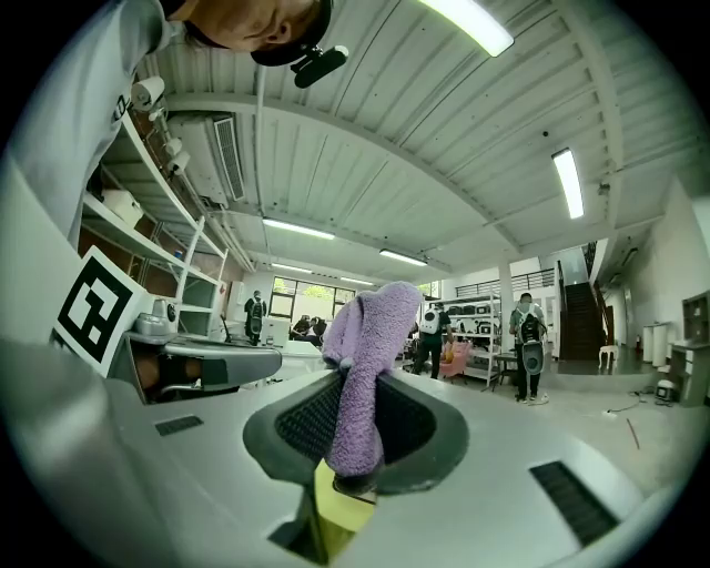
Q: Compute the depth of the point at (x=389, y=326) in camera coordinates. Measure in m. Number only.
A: 0.102
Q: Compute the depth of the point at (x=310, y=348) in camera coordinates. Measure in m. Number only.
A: 1.762
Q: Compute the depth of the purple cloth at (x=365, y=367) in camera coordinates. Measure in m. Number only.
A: 0.091
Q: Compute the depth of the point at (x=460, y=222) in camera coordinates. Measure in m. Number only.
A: 2.631
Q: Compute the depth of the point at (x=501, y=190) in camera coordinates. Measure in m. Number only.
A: 1.720
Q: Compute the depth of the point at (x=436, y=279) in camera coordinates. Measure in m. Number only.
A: 4.861
